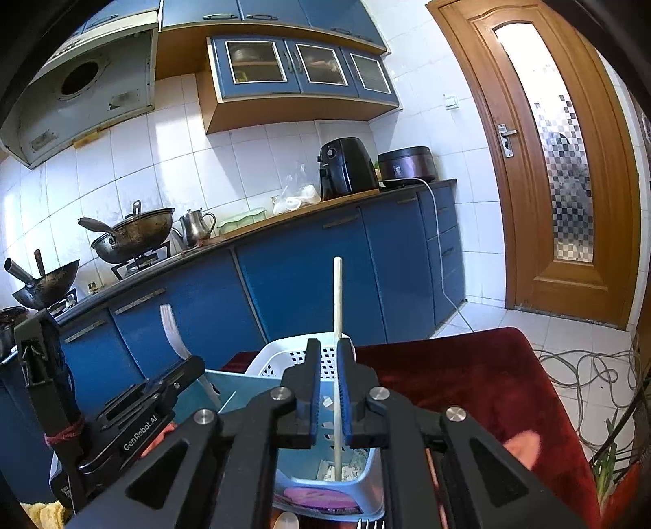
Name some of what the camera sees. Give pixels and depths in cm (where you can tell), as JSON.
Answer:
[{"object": "dark red cloth", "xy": [468, 379], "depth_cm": 27.0}, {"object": "pale chopstick", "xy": [337, 301]}]

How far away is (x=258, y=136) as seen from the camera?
1088 mm

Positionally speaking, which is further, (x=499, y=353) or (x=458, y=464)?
(x=499, y=353)

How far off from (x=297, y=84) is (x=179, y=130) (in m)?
0.59

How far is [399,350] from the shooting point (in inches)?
14.87

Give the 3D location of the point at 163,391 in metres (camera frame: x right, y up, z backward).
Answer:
(-0.114, -0.076, -0.135)

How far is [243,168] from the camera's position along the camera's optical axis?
1072 mm

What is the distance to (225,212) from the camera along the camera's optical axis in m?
1.06

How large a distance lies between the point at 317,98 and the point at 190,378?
3.969 feet

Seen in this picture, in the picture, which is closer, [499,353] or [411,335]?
[499,353]

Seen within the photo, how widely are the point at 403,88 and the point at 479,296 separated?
1391 mm

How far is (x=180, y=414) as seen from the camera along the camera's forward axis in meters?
0.19

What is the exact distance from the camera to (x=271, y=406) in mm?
71

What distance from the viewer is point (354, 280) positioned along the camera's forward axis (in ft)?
2.86

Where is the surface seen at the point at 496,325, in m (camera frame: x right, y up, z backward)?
(0.936, -0.238, -1.127)

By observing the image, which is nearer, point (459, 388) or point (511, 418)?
point (511, 418)

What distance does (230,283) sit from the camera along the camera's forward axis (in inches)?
24.76

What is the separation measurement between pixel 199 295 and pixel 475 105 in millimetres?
1497
